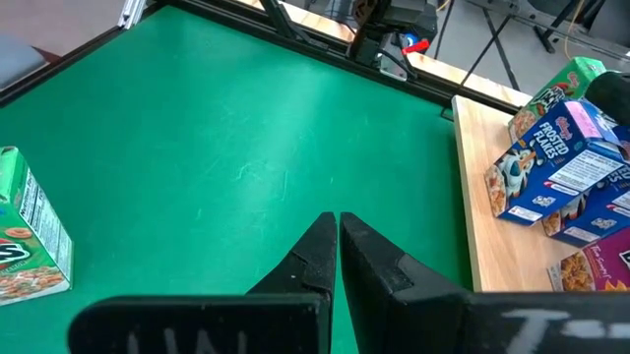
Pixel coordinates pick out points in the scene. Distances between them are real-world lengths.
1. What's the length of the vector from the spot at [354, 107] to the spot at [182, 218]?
312 millimeters
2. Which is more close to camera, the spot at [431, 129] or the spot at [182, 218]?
the spot at [182, 218]
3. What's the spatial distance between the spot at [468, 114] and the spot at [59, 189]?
525 millimeters
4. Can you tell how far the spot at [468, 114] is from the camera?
489 millimeters
